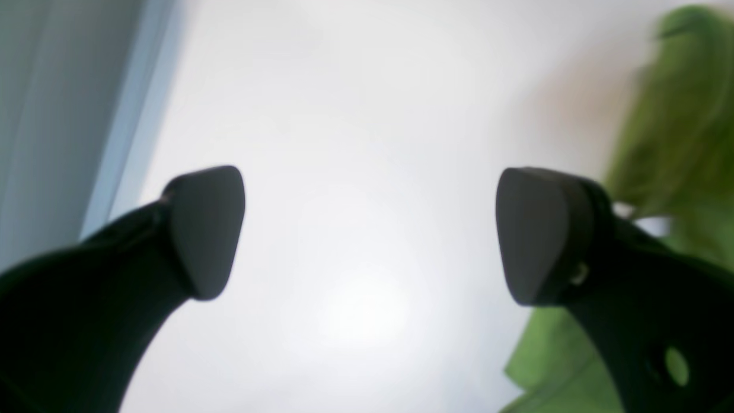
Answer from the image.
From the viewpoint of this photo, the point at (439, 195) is 22 centimeters away.
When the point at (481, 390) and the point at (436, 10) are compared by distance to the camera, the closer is the point at (481, 390).
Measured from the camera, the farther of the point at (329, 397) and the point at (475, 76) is the point at (329, 397).
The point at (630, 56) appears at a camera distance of 17 centimeters.
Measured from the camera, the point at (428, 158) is 22 centimeters away.
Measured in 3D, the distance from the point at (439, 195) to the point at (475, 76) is 8 centimeters.
